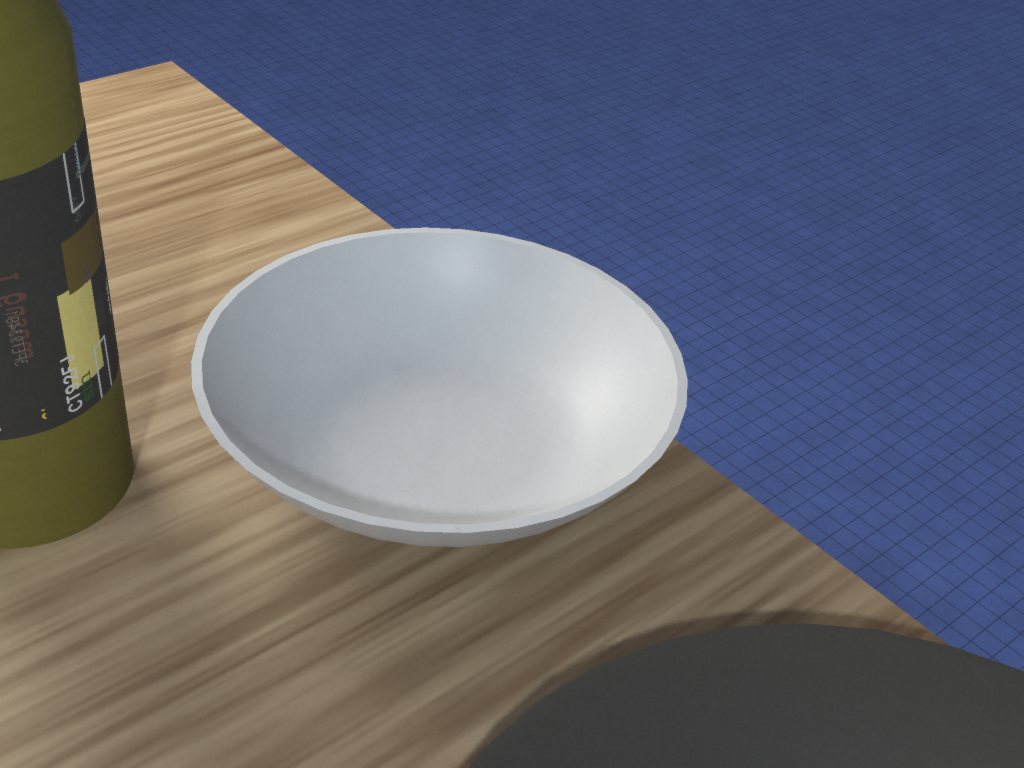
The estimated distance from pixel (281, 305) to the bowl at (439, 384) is 5.8cm.
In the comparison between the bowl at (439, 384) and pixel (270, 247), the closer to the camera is the bowl at (439, 384).
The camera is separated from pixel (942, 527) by 156.9cm.
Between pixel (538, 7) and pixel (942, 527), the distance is 162.6cm.
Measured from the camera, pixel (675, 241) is 204.8cm away.
